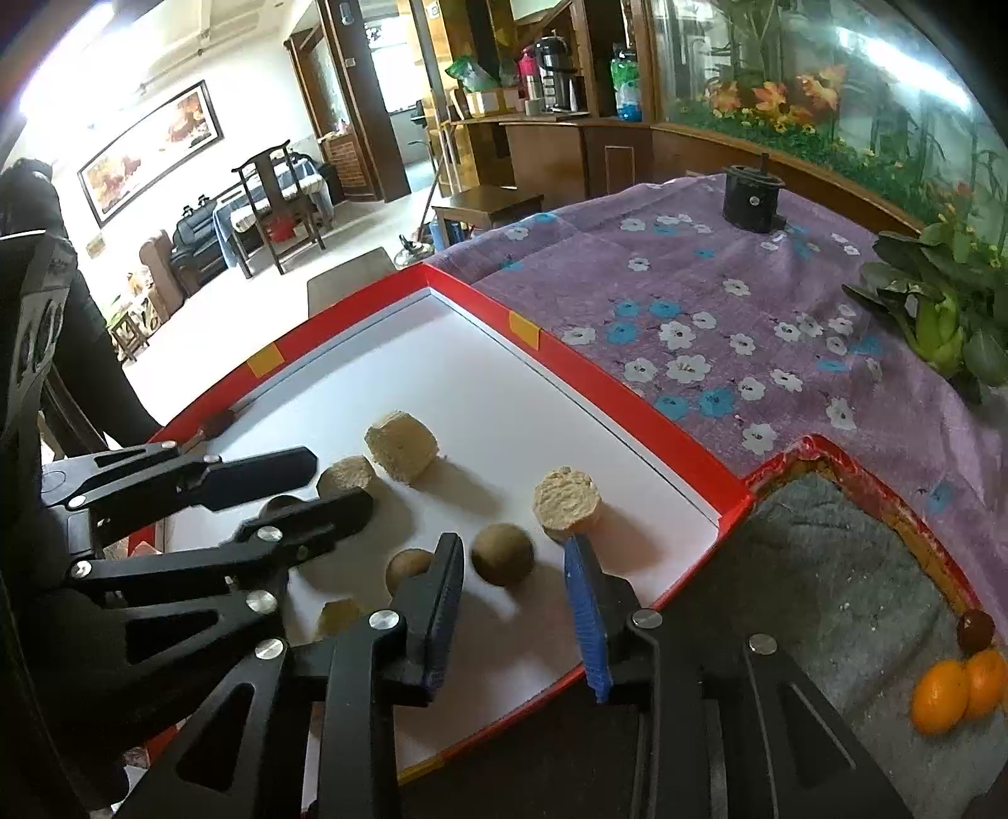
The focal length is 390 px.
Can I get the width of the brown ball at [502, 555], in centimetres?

2.1 centimetres.

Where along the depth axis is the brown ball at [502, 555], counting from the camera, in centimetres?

12.2 centimetres.

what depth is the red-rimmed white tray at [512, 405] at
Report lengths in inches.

7.3 inches.

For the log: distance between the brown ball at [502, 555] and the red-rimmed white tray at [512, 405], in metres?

0.084 metres.

